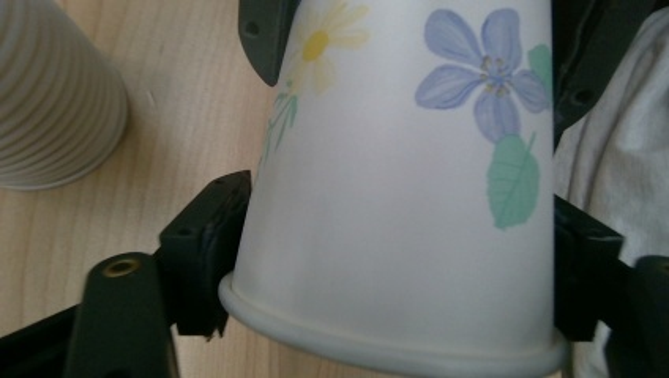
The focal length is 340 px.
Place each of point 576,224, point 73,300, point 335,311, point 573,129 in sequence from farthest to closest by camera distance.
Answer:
point 573,129
point 73,300
point 576,224
point 335,311

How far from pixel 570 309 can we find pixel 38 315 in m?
0.181

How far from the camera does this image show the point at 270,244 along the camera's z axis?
0.050m

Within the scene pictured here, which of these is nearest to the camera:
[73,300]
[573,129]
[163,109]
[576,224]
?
[576,224]

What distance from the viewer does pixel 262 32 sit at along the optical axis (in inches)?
2.63

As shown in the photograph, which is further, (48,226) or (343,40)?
(48,226)

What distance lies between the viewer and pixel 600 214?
16.7 centimetres

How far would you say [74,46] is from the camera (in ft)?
0.374

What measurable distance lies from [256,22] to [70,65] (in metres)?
0.086

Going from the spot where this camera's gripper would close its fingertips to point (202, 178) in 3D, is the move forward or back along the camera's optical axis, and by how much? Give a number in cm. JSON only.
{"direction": "forward", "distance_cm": 4.5}

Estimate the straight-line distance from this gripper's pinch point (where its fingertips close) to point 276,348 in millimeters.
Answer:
83

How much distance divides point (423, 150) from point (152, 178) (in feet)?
0.473

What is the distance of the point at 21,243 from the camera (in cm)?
14.1

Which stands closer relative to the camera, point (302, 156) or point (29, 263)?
point (302, 156)

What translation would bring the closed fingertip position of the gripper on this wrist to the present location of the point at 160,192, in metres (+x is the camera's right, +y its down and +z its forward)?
(-0.088, 0.000, 0.041)

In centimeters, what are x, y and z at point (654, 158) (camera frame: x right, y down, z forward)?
(14.9, -1.5, 15.8)

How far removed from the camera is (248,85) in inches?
6.62

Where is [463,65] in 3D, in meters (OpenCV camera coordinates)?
(0.017, -0.016, 0.045)

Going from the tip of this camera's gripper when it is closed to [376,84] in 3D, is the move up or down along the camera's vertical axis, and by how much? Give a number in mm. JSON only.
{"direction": "up", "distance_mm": 16}

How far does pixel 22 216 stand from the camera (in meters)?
0.143

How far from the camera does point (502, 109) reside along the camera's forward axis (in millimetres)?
46

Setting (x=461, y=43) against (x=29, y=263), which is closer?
(x=461, y=43)

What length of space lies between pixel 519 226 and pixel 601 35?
46 millimetres

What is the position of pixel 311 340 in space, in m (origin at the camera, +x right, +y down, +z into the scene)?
(-0.003, 0.019, 0.042)

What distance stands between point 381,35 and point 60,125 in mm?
125

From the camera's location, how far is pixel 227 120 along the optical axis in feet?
0.536

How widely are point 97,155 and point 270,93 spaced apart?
8.1cm
